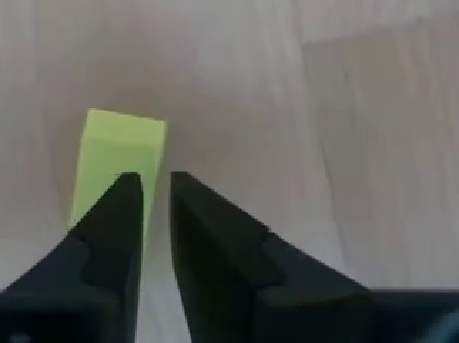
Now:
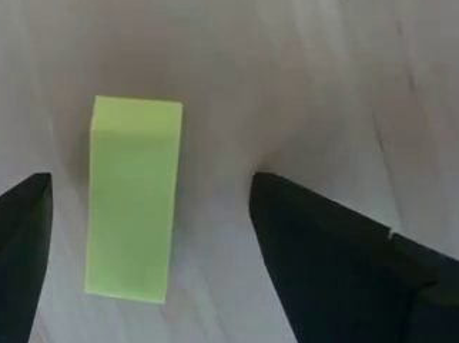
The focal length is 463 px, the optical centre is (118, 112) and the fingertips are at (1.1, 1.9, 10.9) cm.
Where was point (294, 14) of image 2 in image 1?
[264, 56]
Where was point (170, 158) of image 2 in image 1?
[151, 166]
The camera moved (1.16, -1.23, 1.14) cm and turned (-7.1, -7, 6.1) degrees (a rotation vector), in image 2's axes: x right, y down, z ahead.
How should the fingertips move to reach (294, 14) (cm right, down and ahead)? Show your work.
Match in image 1: (264, 56)
Lens distortion: small
Without the rotation = (264, 56) rotated by (7.1, 7, -6.1) degrees = (323, -27)
Parallax in y = -27 − 14 = -41 px
Pixels from centre = -27 − 112 = -139 px
Depth = (focal length × move down − pixels from centre × move ahead) ÷ parallax = (463 × (-1.23) − (-139) × 1.14) ÷ (-41) = (-569.49 − (-158.46)) ÷ (-41) = -411.03 ÷ (-41) = 10.0 cm
Right of the camera = (x − centre x) × depth ÷ focal length = (294 − 118) × 10.0 ÷ 463 = 3.8 cm
Down from the camera = (y − centre y) × depth ÷ focal length = (14 − 112) × 10.0 ÷ 463 = -2.1 cm
Offset = (right, down, depth) − fingertips = (3.8, -2.1, 10.0) − (1.1, 1.9, 10.9) = (2.7, -4.0, -0.9) cm
Is that point where the fingertips would close? no
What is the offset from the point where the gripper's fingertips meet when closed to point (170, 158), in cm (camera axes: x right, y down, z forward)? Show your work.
Match in image 1: (151, 166)
Lens distortion: small
Without the rotation = (151, 166) rotated by (7.1, 7, -6.1) degrees = (211, 102)
Parallax in y = 102 − 158 = -56 px
Pixels from centre = 102 − 112 = -10 px
Depth = (focal length × move down − pixels from centre × move ahead) ÷ parallax = (463 × (-1.23) − (-10) × 1.14) ÷ (-56) = (-569.49 − (-11.4)) ÷ (-56) = -558.09 ÷ (-56) = 10.0 cm
Right of the camera = (x − centre x) × depth ÷ focal length = (170 − 118) × 10.0 ÷ 463 = 1.1 cm
Down from the camera = (y − centre y) × depth ÷ focal length = (158 − 112) × 10.0 ÷ 463 = 1.0 cm
Offset = (right, down, depth) − fingertips = (1.1, 1.0, 10.0) − (1.1, 1.9, 10.9) = (0.0, -0.9, -0.9) cm
Is that point where the fingertips would close? maybe
